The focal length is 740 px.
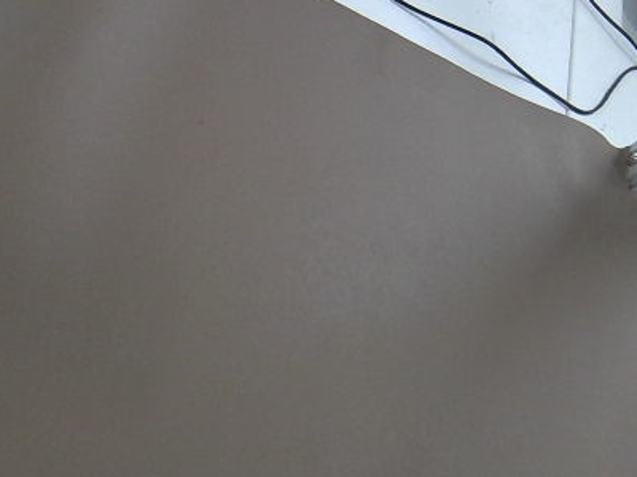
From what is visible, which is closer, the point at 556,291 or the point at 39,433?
the point at 39,433

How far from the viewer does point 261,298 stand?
0.320m

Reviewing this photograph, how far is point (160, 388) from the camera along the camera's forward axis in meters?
0.283

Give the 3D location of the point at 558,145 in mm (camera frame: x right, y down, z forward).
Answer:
(142, -55, 448)

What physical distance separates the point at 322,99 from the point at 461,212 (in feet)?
0.305

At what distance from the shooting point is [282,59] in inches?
15.21

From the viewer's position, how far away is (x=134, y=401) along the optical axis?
0.277 metres

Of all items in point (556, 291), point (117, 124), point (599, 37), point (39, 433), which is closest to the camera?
point (39, 433)

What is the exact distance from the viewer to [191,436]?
28.0cm

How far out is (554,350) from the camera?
0.378 meters

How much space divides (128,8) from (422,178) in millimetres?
168

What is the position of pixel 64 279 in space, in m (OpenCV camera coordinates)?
(-0.099, 0.016, 0.287)

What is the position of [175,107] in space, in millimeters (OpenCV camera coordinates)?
(-66, -60, 345)

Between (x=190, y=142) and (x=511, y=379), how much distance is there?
190 mm

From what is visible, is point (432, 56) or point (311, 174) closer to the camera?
point (311, 174)

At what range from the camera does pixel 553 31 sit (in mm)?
686

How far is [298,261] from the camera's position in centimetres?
33.6

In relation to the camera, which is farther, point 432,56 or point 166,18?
point 432,56

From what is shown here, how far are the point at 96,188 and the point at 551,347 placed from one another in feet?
0.773

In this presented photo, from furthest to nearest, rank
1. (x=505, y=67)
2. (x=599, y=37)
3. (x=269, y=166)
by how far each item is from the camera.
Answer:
1. (x=599, y=37)
2. (x=505, y=67)
3. (x=269, y=166)

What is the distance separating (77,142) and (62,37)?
0.055 meters

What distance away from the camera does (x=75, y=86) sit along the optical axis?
1.073 ft

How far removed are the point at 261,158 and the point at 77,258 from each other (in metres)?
0.103
